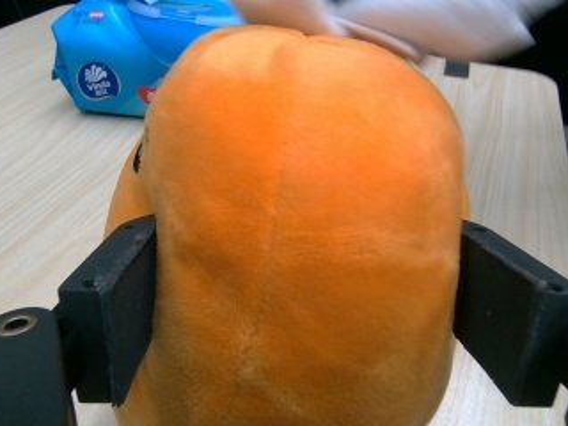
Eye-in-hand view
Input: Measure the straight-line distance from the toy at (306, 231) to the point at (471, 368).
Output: 5.5 inches
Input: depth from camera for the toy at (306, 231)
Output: 2.6 inches
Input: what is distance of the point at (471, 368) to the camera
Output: 6.5 inches
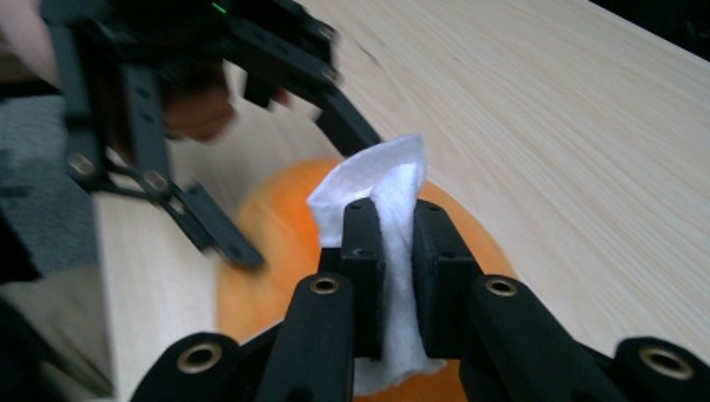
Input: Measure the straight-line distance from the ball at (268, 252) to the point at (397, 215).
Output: 1.6 inches
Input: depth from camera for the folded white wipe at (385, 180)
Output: 4.5 inches
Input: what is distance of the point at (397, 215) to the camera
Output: 3.8 inches
